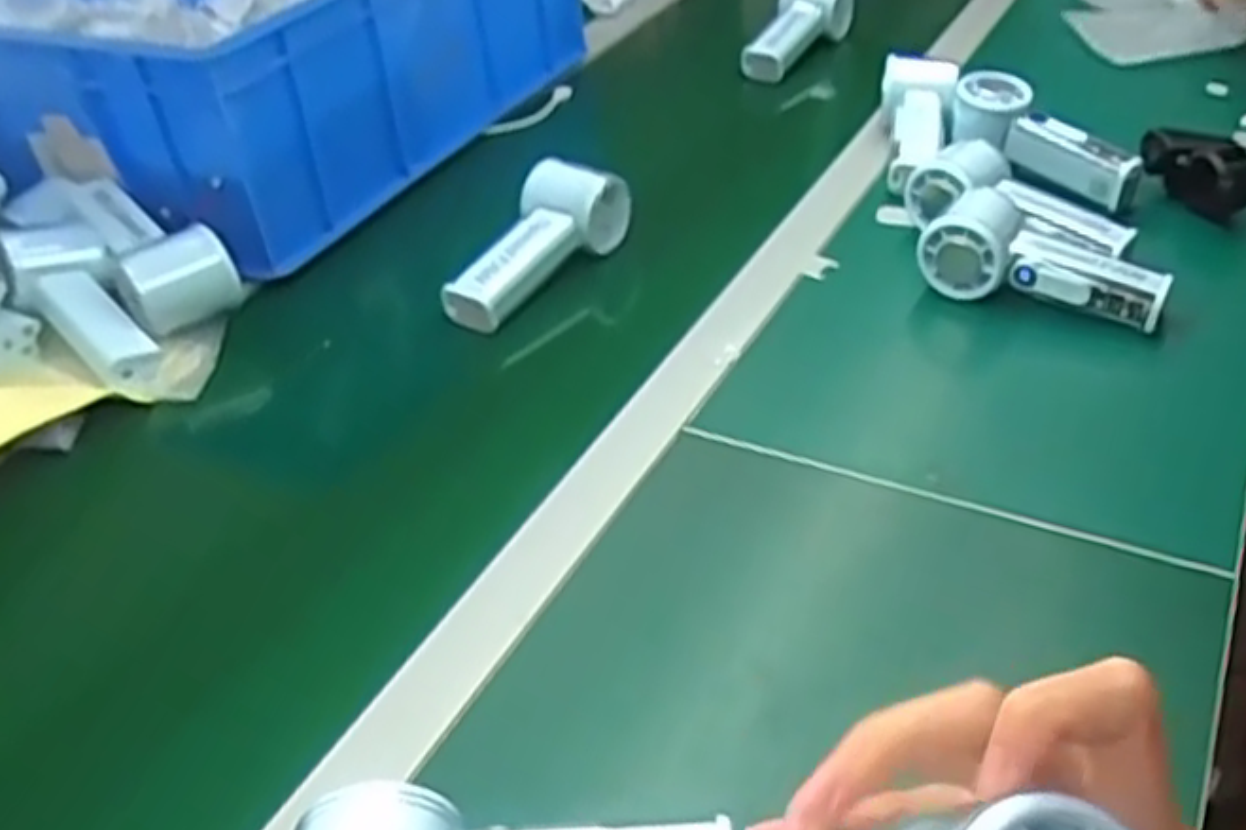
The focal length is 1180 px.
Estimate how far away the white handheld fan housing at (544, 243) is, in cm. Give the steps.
Edges: (602, 171), (480, 332)
Actual span ≈ 13.4 cm
Span in the image = √((602 − 480)² + (332 − 171)²) = 202 px
Distance = focal length × actual span / span in the image = 1180 × 13.4 / 202 = 78.3 cm
